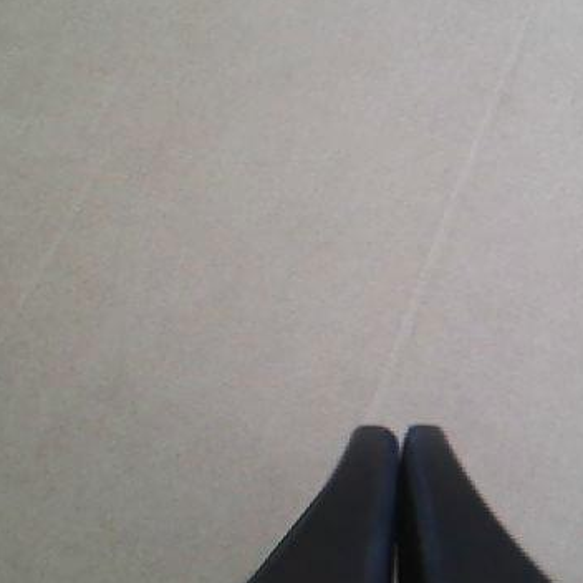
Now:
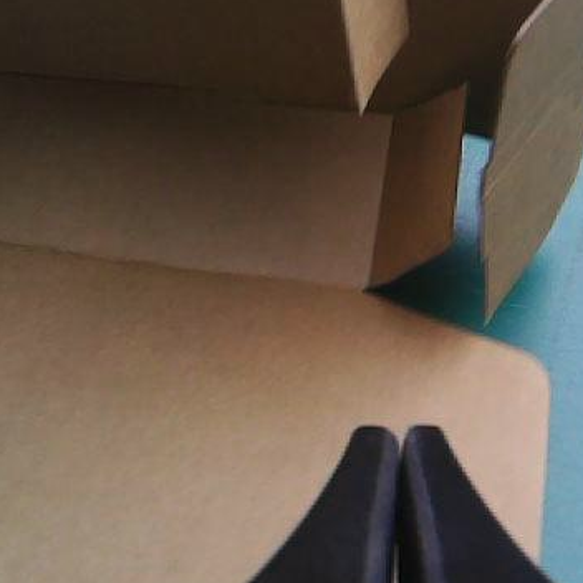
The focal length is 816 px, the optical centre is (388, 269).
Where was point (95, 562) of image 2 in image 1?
[27, 219]
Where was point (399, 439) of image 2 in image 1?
on the gripper
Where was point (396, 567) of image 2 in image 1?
on the gripper
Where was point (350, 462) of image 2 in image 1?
on the gripper
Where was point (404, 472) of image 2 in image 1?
on the gripper
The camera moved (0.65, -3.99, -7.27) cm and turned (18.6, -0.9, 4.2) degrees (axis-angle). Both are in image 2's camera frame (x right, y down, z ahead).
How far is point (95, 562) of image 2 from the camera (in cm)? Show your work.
In image 1: (27, 219)
Lens distortion: small
Without the rotation = (27, 219) rotated by (-18.6, 0.9, -4.2) degrees = (36, 516)
Shift in x = 36 − 95 = -59 px
Pixels from centre = 36 − 388 = -352 px
Depth = (focal length × move right − pixels from centre × move ahead) ÷ shift = (816 × 0.65 − (-352) × (-7.27)) ÷ (-59) = (530.4 − 2559.04) ÷ (-59) = -2028.64 ÷ (-59) = 34.4 cm
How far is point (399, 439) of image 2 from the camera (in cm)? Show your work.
In image 1: it moves with the camera, so can't triangulate
Depth ≈ 36.1 cm
